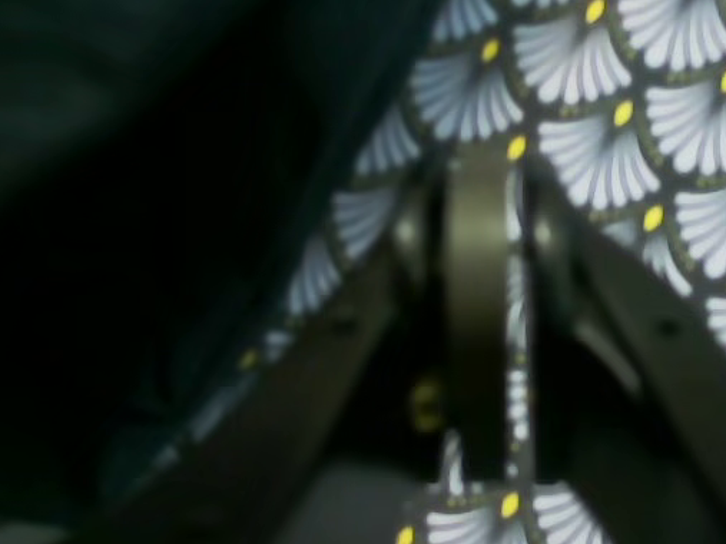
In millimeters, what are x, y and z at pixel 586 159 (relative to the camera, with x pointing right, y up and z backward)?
(56, 28, -189)

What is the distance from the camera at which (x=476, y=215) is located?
9.2 cm

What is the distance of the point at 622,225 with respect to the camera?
18.7 centimetres

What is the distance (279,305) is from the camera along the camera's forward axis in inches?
7.82

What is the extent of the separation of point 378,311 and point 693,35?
138 mm

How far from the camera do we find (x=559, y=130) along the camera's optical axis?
191 mm

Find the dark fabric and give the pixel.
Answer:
[20,62]

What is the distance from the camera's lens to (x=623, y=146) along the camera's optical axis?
0.187 m

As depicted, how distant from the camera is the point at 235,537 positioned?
60mm

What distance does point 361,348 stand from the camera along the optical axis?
82mm

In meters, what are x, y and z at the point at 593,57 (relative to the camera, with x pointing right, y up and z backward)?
(0.058, 0.054, -0.189)

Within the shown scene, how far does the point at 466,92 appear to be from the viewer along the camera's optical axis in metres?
0.198
